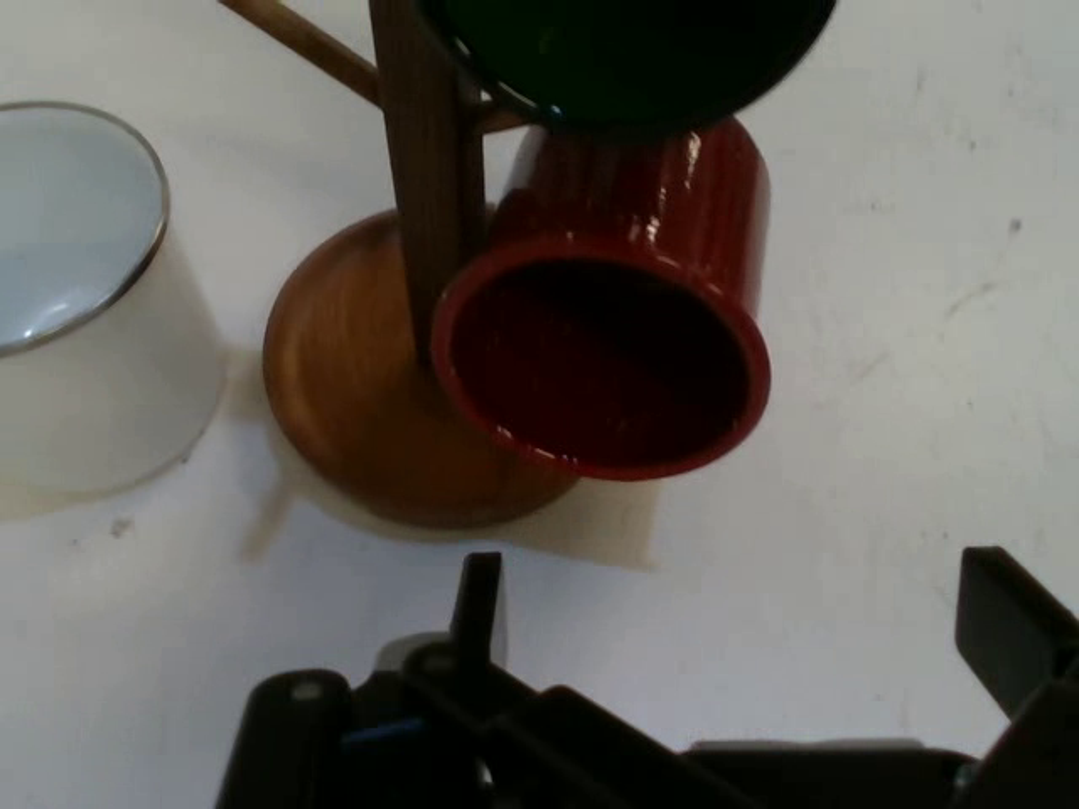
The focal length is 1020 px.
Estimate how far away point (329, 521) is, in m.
0.38
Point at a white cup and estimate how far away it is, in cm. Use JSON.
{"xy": [85, 305], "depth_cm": 31.8}
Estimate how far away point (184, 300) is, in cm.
36.3
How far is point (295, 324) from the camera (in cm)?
40.8
